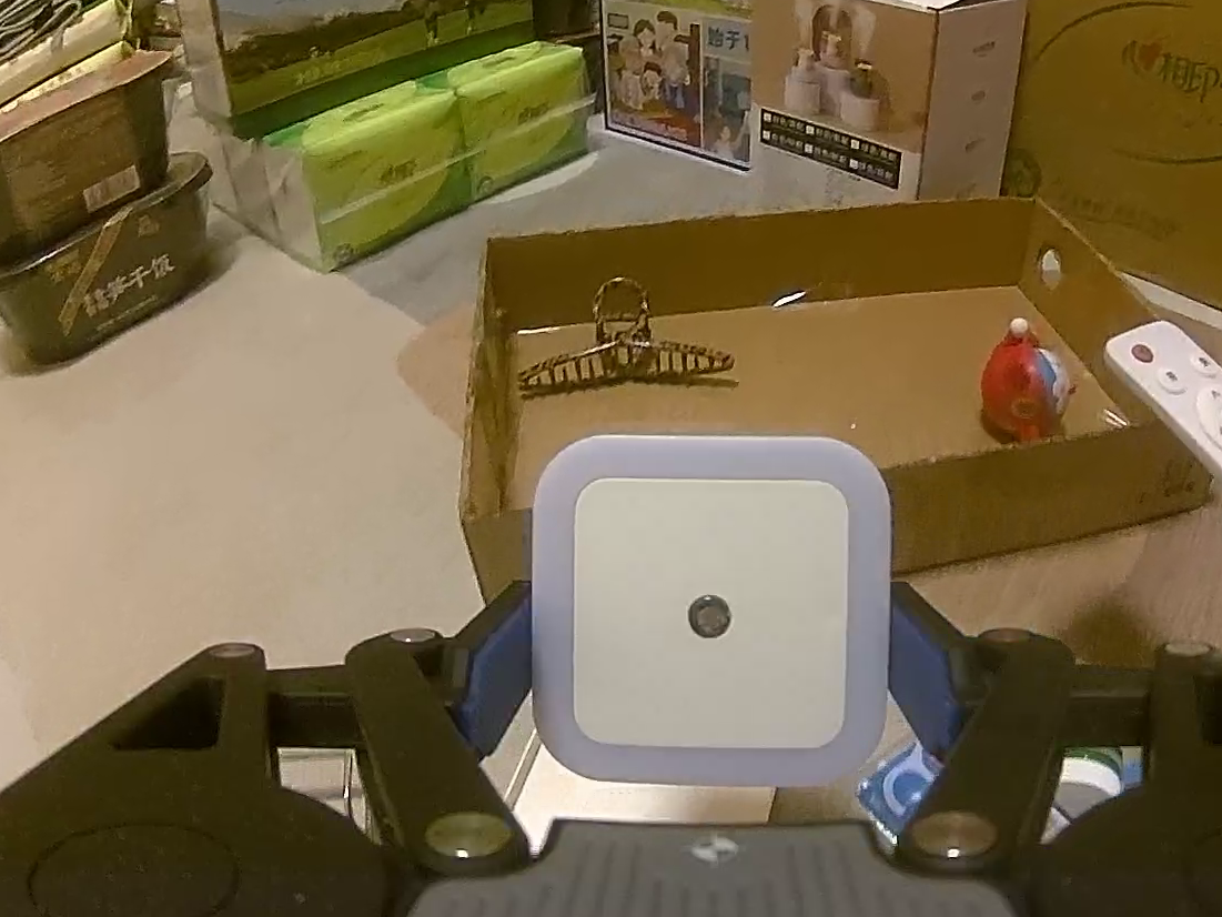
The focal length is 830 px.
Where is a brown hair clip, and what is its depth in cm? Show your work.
Location: (627, 354)
Endpoints: (617, 277), (627, 381)
Size in the image = √((627 - 617)² + (381 - 277)²) = 104 px
Real size ≈ 5.6 cm
Distance = focal length · real size / size in the image = 830 · 5.6 / 104 = 44.7 cm
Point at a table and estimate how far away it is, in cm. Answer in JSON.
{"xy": [181, 471], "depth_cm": 37.2}
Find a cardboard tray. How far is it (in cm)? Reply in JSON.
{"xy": [846, 405], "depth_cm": 42.1}
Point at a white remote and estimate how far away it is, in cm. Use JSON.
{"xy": [1219, 415], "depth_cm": 19.8}
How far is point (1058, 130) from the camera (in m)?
0.521
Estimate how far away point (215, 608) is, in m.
0.307
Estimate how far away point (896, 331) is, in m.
0.471
